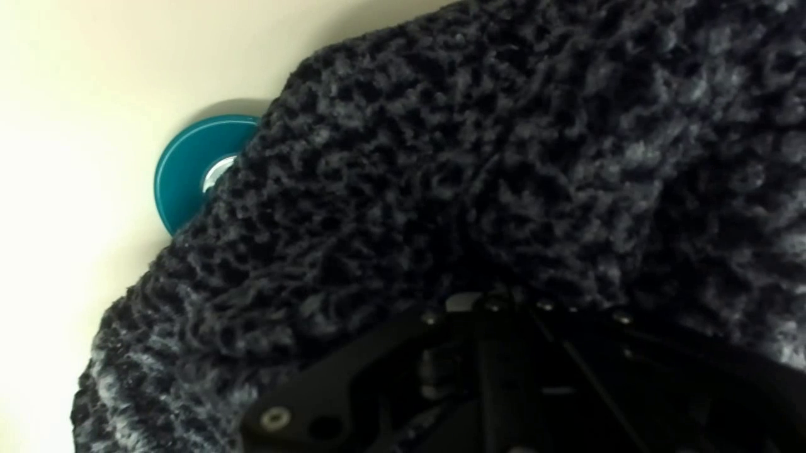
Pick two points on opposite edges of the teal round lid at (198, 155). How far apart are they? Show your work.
Actual size ≈ 6.8 cm
Edge pixels: (158, 211), (228, 115)
Size in pixels = √((228 − 158)² + (211 − 115)²) = 119 px
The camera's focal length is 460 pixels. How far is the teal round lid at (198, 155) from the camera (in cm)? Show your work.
Depth = focal length × actual size ÷ size in pixels = 460 × 6.8 ÷ 119 = 26.3 cm
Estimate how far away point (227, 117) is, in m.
0.245
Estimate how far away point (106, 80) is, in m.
0.241
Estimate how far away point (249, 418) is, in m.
0.086
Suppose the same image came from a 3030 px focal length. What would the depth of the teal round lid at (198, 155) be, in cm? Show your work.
Depth = focal length × actual size ÷ size in pixels = 3030 × 6.8 ÷ 119 = 173.1 cm
